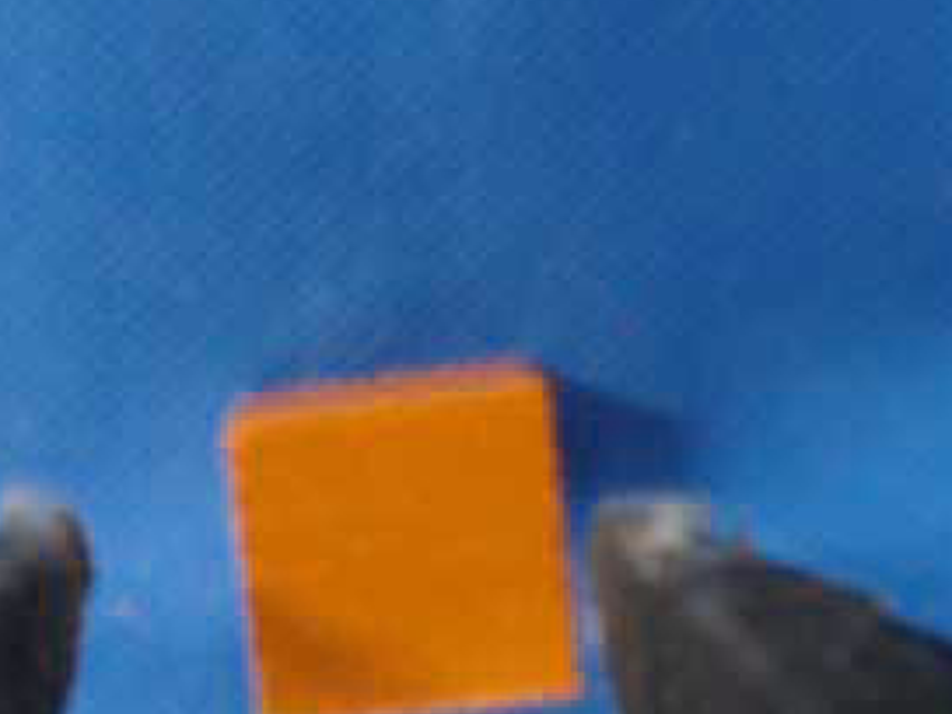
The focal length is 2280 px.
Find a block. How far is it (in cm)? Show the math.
Position in the image: (400, 526)
Edge pixels: (243, 568), (566, 528)
Size in pixels = √((566 − 243)² + (568 − 528)²) = 325 px
Physical size ≈ 2.5 cm
Depth = focal length × physical size / size in pixels = 2280 × 2.5 / 325 = 17.5 cm
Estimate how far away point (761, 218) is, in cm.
20.0
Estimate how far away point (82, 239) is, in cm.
20.0
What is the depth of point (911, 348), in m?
0.201
